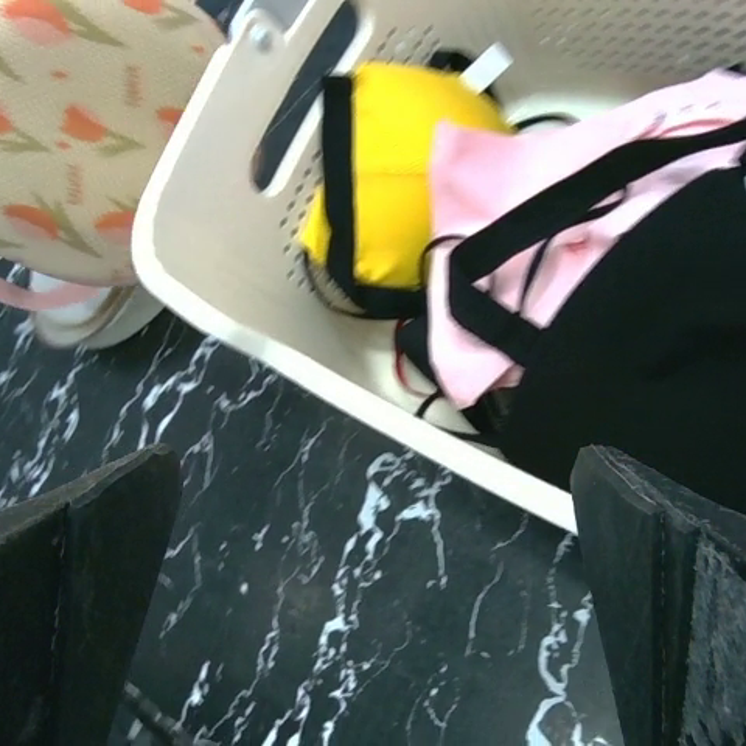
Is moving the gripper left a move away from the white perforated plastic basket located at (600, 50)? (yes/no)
yes
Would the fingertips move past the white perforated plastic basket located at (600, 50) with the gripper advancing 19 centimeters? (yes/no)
no
